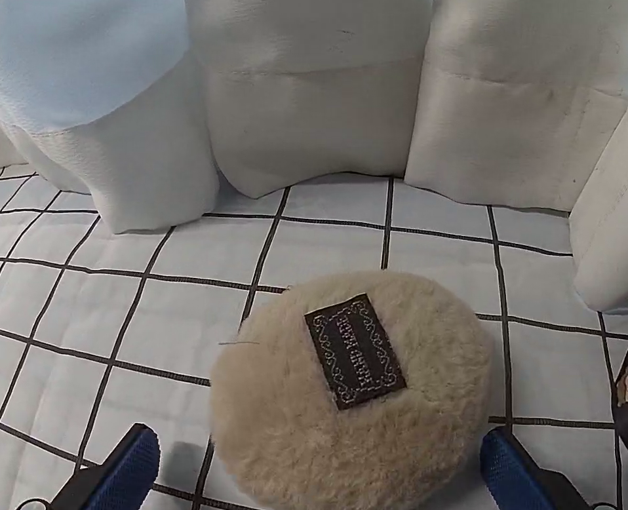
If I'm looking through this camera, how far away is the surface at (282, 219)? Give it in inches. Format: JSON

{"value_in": 6.8}

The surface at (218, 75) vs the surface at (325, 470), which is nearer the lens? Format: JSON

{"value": "surface at (325, 470)"}

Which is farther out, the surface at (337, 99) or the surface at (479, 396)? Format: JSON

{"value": "surface at (337, 99)"}

